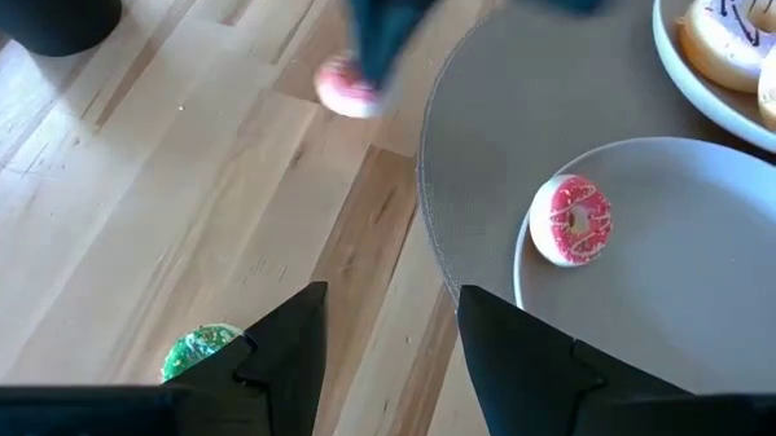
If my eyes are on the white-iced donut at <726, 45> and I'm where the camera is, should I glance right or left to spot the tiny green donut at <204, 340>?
left

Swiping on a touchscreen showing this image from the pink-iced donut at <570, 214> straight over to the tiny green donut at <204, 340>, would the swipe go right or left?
left

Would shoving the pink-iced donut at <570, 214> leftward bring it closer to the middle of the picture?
yes

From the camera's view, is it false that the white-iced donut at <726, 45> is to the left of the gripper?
yes

